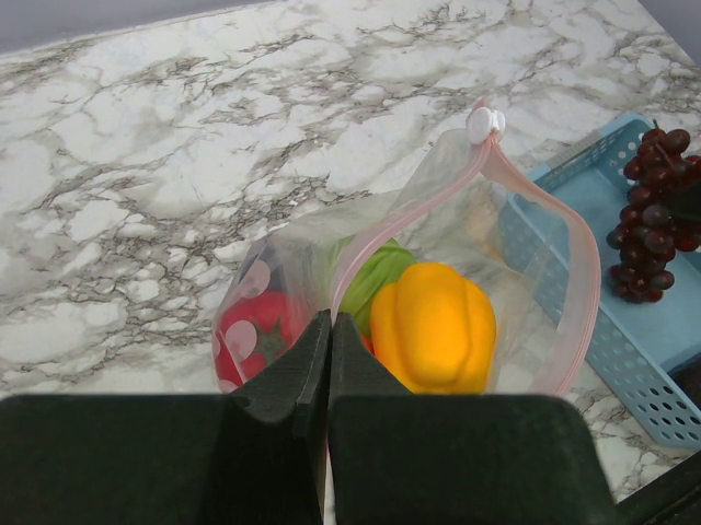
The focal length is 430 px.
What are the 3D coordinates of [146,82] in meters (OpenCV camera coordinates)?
(-0.249, -0.222, 0.509)

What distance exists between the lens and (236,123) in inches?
19.73

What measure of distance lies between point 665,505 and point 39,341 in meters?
0.596

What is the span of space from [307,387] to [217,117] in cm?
48.8

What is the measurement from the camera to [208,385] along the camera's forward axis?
389 millimetres

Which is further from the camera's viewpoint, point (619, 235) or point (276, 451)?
point (619, 235)

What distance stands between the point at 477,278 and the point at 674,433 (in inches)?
8.73

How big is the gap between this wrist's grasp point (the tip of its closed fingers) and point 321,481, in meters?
0.093

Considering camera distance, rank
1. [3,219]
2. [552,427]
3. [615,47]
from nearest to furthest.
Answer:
[552,427] → [3,219] → [615,47]

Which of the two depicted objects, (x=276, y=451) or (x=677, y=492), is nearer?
(x=276, y=451)

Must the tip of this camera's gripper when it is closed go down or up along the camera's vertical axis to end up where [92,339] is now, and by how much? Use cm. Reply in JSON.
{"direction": "down", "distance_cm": 4.8}

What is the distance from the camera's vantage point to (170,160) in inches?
18.62

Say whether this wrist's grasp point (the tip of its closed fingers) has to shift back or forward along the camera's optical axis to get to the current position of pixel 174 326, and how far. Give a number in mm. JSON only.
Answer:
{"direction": "forward", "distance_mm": 256}

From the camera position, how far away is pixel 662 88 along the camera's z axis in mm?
607

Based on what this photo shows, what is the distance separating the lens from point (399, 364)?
250 mm

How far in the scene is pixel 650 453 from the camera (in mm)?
410

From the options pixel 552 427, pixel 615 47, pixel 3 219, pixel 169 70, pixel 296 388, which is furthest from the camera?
pixel 615 47

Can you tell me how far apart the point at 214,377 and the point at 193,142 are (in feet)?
0.872

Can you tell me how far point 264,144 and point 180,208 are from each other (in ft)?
0.395

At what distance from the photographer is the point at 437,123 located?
1.754 ft

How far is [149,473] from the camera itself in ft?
0.097

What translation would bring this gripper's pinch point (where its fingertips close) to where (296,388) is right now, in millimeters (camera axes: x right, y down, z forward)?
(-4, 4, -67)

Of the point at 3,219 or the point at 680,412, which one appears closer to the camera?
the point at 680,412

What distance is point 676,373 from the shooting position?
417mm

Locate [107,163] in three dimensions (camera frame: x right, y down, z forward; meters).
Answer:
(-0.268, -0.114, 0.463)

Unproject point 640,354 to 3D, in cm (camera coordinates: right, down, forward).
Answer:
(24.3, 7.4, 36.1)

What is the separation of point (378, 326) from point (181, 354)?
22.4 cm
